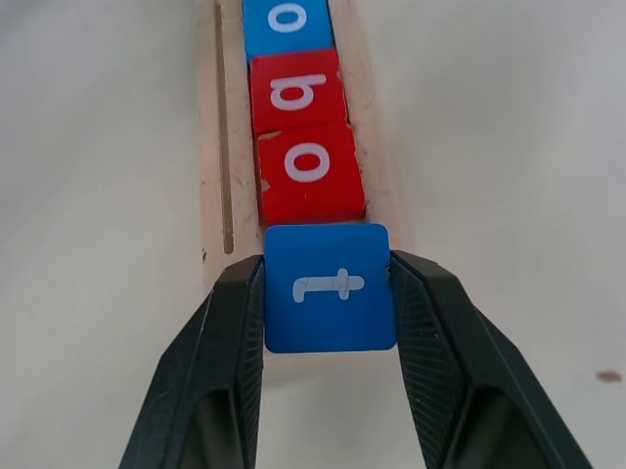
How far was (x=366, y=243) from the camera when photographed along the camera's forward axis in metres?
0.084

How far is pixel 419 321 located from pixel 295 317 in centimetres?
3.0

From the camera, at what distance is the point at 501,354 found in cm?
6.0

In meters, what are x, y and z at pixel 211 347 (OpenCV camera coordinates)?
(-0.015, 0.018, 0.061)

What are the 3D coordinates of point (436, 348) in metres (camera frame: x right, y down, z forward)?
(0.022, 0.020, 0.066)

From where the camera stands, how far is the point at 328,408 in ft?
0.257

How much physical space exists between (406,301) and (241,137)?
2.57 inches

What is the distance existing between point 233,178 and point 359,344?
0.057 metres

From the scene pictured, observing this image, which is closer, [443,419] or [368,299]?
[443,419]

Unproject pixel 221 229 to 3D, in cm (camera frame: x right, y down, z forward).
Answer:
(-2.4, -0.1, 11.0)

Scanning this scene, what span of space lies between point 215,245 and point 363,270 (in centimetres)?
4.5

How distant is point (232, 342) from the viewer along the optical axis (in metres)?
0.062

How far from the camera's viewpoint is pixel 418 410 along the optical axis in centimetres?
7.6

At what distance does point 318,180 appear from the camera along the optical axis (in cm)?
8.9

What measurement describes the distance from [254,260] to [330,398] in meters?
0.034

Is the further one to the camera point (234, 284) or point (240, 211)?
point (240, 211)

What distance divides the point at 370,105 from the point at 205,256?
0.066 meters

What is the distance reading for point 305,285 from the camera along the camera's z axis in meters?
0.090

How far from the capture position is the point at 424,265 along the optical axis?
0.078 meters

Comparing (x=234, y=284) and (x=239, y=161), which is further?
(x=239, y=161)

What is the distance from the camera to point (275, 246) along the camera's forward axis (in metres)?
0.085
